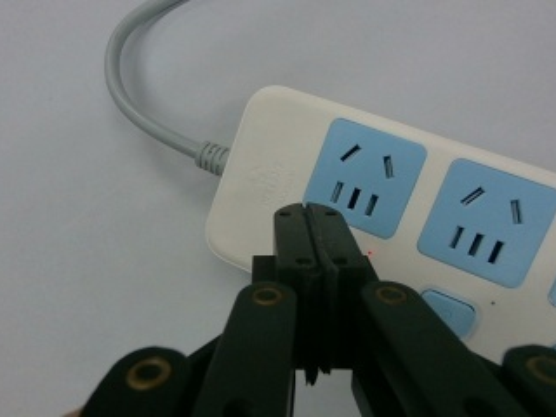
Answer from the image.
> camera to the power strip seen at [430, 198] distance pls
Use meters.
0.130 m
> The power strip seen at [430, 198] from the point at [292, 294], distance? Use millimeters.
78 mm
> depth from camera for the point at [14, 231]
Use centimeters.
20.2 cm
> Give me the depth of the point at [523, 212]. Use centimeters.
12.2 cm
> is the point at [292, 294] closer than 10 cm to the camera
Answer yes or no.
yes
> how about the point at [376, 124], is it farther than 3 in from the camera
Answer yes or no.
yes
